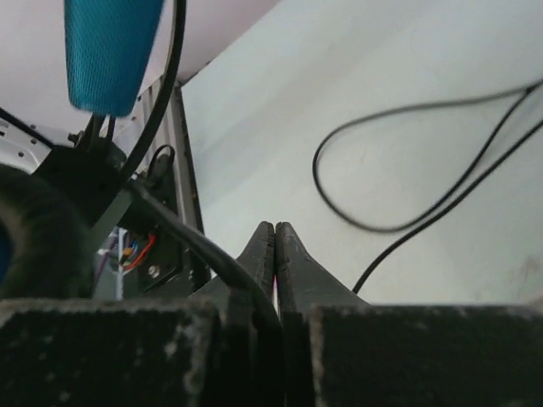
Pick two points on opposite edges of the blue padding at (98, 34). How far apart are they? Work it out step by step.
Actual size ≈ 3.7 cm
Edge pixels: (65, 34), (155, 34)
Size in pixels = 155 - 65 = 90 px
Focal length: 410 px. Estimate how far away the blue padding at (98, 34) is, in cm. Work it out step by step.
Distance = focal length · actual size / size in pixels = 410 · 3.7 / 90 = 16.9 cm
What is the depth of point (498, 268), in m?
0.282
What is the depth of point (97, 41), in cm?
17.4
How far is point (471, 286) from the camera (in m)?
0.287
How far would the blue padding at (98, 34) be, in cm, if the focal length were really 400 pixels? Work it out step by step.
Distance = focal length · actual size / size in pixels = 400 · 3.7 / 90 = 16.4 cm
